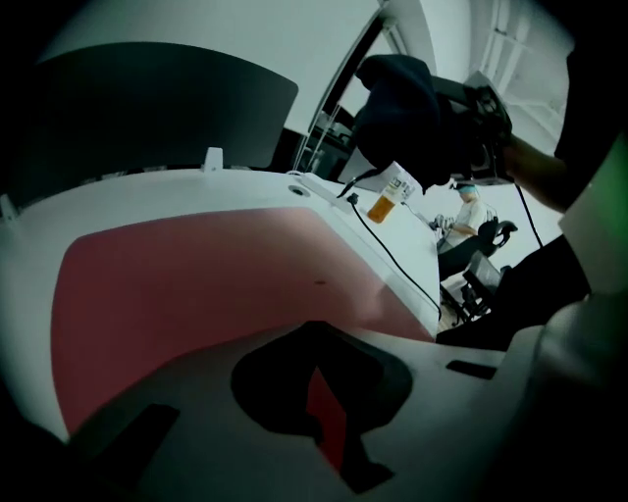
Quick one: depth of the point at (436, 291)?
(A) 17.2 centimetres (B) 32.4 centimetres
B
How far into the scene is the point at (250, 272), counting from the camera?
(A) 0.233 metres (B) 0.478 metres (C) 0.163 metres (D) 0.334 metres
C
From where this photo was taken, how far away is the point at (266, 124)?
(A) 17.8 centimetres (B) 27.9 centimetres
B
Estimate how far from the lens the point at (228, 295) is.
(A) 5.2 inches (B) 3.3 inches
A
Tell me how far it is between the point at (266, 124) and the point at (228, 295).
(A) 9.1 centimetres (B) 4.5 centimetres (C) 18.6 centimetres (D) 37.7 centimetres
D
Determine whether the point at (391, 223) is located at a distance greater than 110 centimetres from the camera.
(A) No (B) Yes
A
